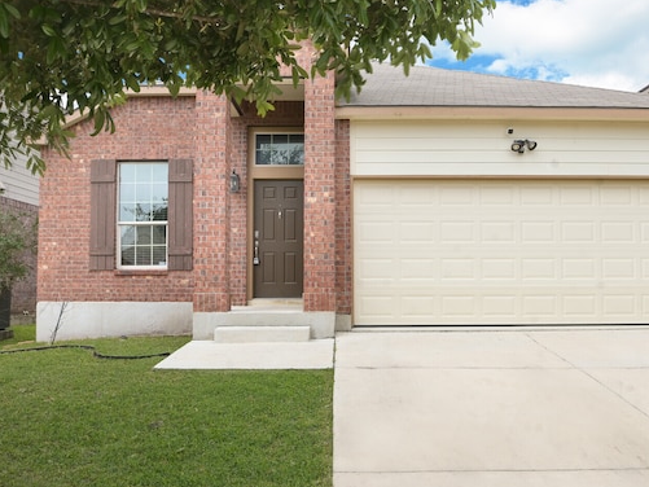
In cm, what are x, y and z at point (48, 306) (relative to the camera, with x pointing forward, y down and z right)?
(793, 108, -471)

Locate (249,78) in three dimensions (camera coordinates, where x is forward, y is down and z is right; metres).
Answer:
(3.25, -1.19, -0.53)

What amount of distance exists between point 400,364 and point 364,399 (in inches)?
45.4

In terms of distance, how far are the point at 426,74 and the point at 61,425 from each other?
28.2 feet

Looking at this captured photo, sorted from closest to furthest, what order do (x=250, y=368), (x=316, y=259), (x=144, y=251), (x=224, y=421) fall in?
(x=224, y=421)
(x=250, y=368)
(x=316, y=259)
(x=144, y=251)

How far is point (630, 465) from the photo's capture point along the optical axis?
2735mm

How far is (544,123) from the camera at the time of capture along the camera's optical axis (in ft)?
21.8

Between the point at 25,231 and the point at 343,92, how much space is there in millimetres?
9180

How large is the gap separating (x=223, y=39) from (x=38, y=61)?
1.08 m

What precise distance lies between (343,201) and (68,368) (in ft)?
13.6

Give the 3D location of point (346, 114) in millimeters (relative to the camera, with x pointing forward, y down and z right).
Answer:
(6659, -1924, 339)

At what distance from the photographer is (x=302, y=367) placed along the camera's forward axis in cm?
495

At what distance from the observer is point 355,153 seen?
6794 millimetres

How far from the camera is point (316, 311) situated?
6.40m

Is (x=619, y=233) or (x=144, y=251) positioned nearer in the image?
(x=619, y=233)

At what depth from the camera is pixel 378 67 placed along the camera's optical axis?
383 inches

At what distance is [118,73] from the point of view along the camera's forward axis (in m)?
2.83

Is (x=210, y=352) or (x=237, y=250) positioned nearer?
(x=210, y=352)

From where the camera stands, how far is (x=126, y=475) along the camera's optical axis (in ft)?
8.99

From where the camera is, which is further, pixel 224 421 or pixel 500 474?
pixel 224 421

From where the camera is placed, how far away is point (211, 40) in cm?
304

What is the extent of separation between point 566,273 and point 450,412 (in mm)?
4129

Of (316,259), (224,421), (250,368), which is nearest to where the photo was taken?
(224,421)
